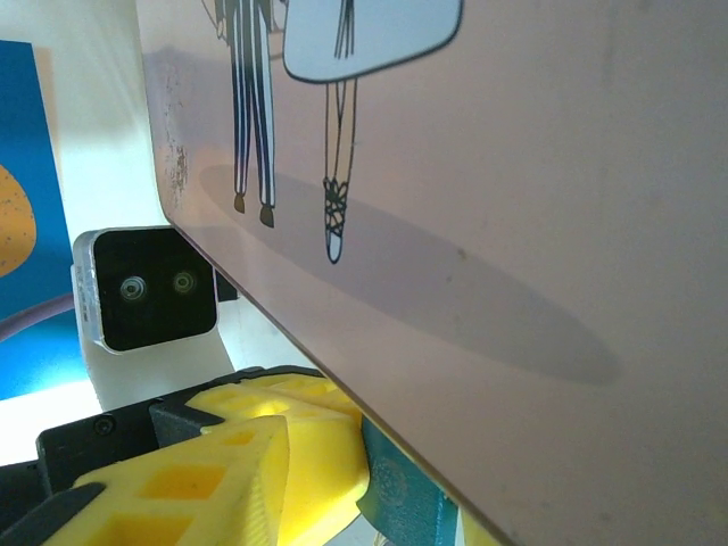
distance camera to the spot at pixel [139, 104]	0.58 metres.
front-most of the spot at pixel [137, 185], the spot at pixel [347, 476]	The spot at pixel [347, 476].
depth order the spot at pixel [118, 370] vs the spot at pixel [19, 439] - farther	The spot at pixel [19, 439].
